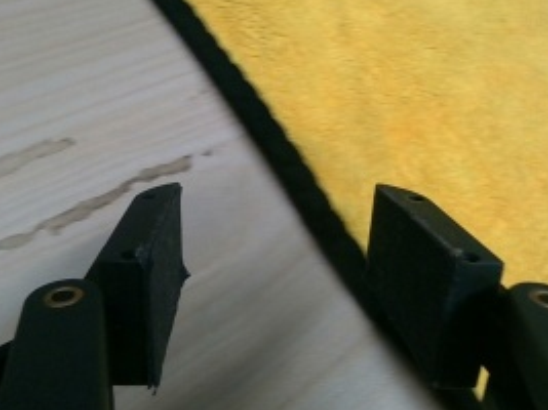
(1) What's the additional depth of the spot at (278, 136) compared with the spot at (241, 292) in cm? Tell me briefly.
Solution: by 2.6 cm
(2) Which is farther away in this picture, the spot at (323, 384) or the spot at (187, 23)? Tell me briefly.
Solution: The farther one is the spot at (187, 23).
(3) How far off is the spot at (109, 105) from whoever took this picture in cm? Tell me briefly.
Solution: Its depth is about 14.4 cm.
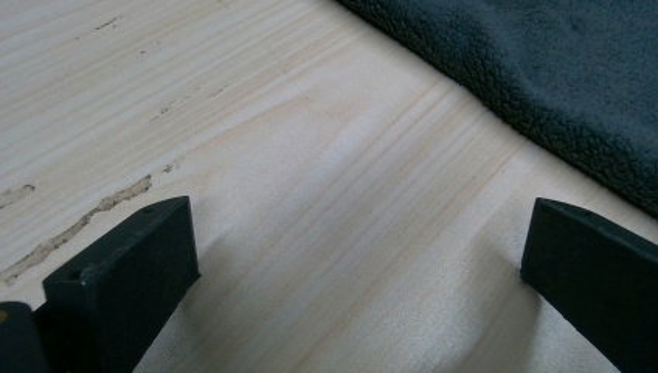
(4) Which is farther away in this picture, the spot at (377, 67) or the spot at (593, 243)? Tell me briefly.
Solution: The farther one is the spot at (377, 67).
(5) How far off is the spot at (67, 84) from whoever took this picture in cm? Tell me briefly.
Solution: Its depth is about 12.9 cm.
